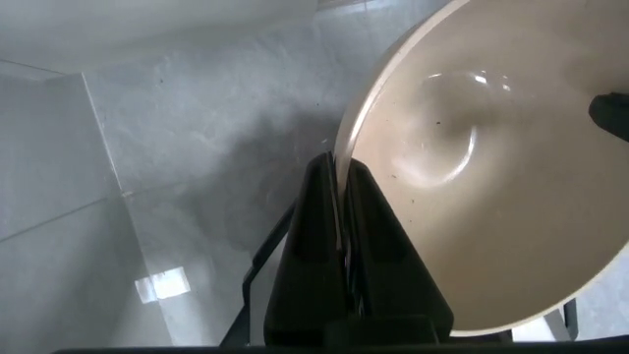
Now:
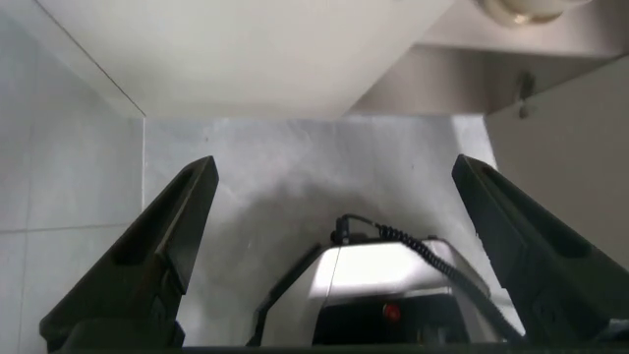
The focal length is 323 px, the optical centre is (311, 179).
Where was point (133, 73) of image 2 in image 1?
out of view
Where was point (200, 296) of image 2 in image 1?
[201, 254]
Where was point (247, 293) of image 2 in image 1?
[250, 244]
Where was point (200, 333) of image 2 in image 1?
[212, 287]
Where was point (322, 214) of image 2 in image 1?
[319, 146]
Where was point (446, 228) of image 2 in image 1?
hidden
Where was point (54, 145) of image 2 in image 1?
out of view
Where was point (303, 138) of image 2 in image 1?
[278, 53]
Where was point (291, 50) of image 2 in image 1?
out of view
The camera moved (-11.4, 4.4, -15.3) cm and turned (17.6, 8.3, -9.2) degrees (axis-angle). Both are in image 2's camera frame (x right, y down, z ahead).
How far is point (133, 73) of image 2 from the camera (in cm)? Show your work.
Match in image 1: out of view, so can't triangulate
Depth ≈ 41.4 cm
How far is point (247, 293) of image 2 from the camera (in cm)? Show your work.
Match in image 1: (250, 244)
Lens distortion: small
With the camera's turn undone = (250, 244) rotated by (-17.6, -8.3, 9.2) degrees = (169, 346)
Parallax in x = 169 − 247 = -78 px
Pixels from centre = 169 − 311 = -142 px
Depth = (focal length × move right − pixels from centre × move ahead) / parallax = (323 × (-11.4) − (-142) × (-15.3)) / (-78) = (-3682.2 − 2172.6) / (-78) = -5854.8 / (-78) = 75.1 cm
